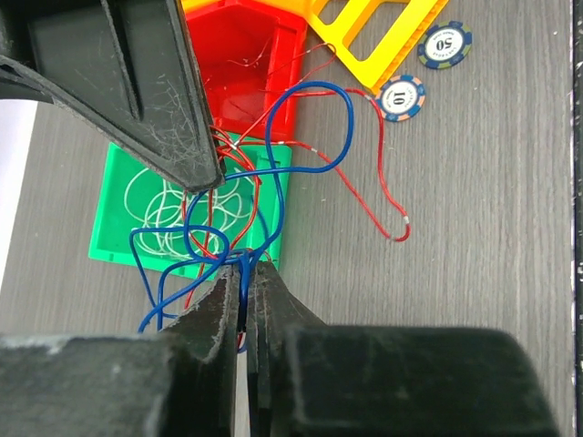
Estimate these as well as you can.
how far forward must the claw go to be level with the green tray at (113,240) -> 6.0 inches
In this wrist-cam shot, is the green tray at (113,240) right of the fingers? Write 1 for yes and 0 for no. -> 0
